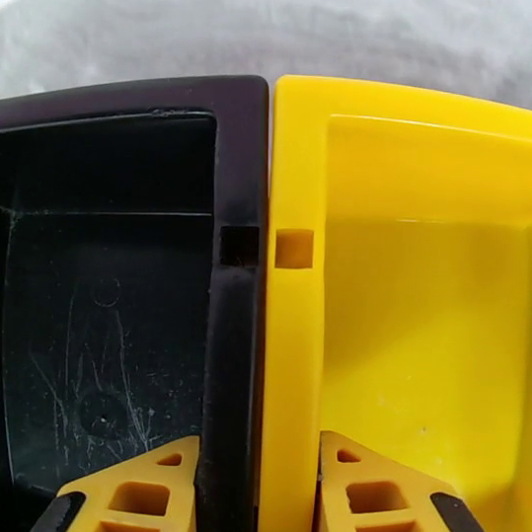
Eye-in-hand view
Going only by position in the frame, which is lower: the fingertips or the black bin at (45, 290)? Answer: the fingertips
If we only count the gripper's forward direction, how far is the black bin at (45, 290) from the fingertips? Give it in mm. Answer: 74
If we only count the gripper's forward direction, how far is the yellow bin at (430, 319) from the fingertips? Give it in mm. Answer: 55
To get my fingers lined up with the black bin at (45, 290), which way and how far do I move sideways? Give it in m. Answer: 0.09 left
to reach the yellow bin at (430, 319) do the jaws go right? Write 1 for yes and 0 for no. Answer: 1
